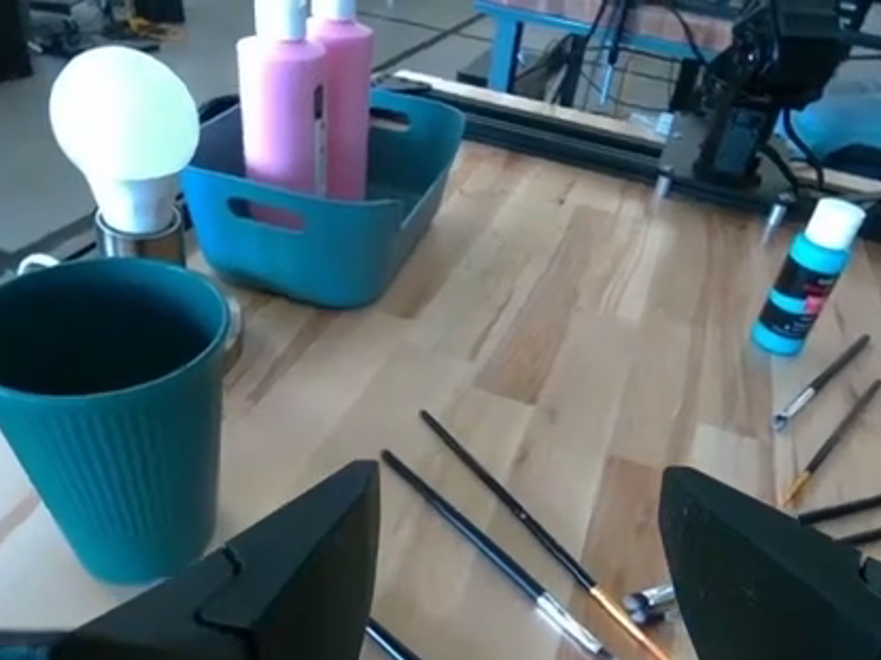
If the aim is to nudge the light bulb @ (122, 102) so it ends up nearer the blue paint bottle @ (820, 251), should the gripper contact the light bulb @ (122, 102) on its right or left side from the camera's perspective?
left
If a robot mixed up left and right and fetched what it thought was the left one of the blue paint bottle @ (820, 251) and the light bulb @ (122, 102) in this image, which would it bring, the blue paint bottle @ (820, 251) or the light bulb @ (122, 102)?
the blue paint bottle
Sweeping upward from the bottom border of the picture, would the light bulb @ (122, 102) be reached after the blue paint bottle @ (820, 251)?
yes
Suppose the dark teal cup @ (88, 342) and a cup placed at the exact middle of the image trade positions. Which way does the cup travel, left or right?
left
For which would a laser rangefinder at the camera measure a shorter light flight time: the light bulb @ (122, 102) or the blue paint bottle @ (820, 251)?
the light bulb
